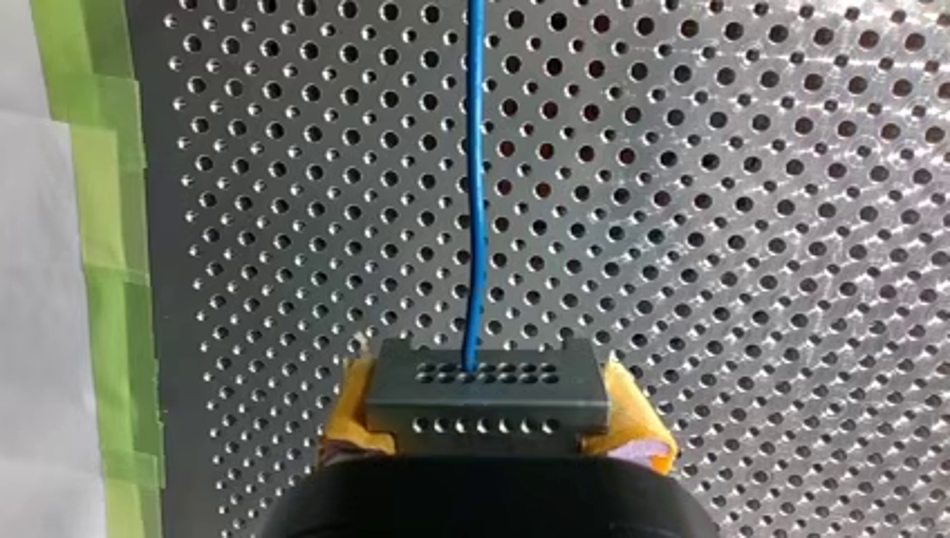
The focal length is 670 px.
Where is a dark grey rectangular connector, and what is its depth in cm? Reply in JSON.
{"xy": [516, 409], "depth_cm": 11.2}
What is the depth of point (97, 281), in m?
0.395
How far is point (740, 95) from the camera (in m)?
0.323
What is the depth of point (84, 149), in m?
0.365
